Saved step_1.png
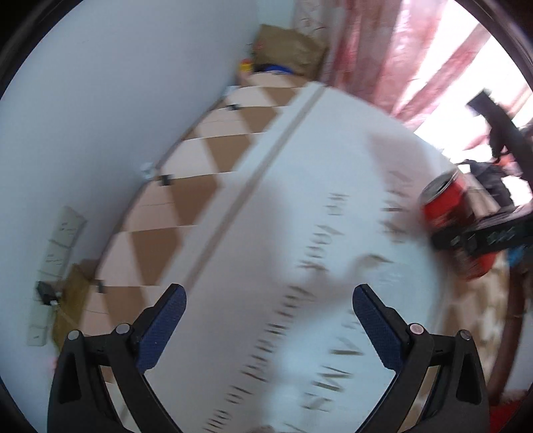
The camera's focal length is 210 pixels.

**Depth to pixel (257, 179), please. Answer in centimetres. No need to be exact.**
19 centimeters

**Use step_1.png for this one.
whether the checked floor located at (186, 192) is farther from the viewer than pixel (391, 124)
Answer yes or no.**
no

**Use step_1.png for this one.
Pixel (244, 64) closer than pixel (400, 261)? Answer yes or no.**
no

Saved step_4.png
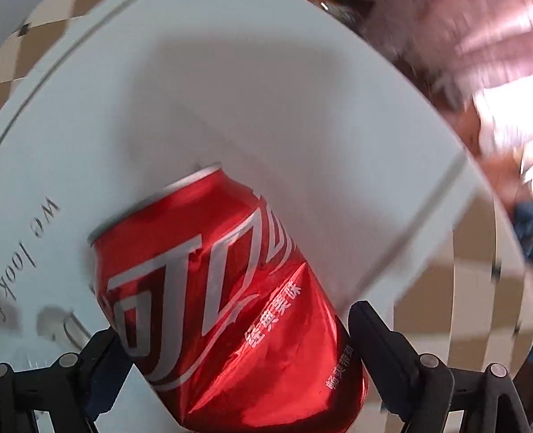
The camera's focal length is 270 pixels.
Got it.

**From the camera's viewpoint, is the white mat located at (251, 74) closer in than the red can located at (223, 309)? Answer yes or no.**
no

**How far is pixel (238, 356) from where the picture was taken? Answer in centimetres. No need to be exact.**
7 centimeters

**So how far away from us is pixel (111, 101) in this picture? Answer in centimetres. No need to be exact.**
12 centimeters

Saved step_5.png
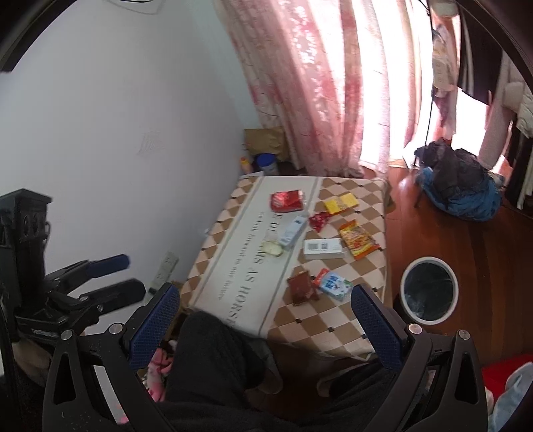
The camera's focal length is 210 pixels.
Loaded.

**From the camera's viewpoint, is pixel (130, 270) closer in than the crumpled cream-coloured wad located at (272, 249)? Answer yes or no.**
no

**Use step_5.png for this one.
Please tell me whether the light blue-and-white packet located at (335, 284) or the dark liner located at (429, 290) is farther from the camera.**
the dark liner

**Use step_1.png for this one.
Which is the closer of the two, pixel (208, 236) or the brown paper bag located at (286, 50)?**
pixel (208, 236)

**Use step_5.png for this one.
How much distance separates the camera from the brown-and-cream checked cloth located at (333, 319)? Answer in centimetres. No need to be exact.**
44 centimeters

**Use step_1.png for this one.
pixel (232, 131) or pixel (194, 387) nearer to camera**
pixel (194, 387)

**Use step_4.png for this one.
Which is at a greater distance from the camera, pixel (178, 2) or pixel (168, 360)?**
pixel (178, 2)

